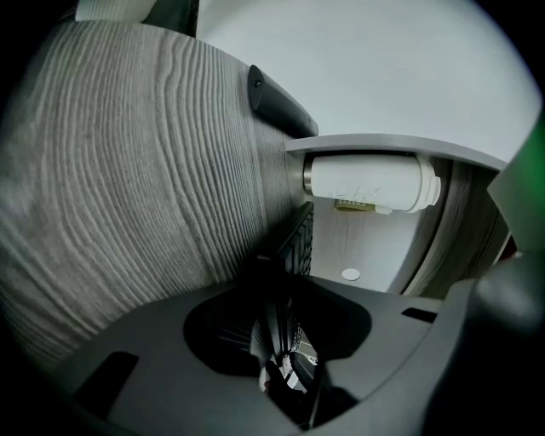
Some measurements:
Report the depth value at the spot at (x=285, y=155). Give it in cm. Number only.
13.4
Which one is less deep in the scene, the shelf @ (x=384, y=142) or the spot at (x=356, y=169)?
shelf @ (x=384, y=142)
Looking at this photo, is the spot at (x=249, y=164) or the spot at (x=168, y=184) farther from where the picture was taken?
spot at (x=249, y=164)
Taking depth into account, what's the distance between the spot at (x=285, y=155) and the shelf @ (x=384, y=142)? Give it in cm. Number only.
10.1
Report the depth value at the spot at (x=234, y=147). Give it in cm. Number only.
7.4
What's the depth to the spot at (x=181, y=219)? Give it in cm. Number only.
5.3
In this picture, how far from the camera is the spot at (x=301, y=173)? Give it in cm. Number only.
18.6
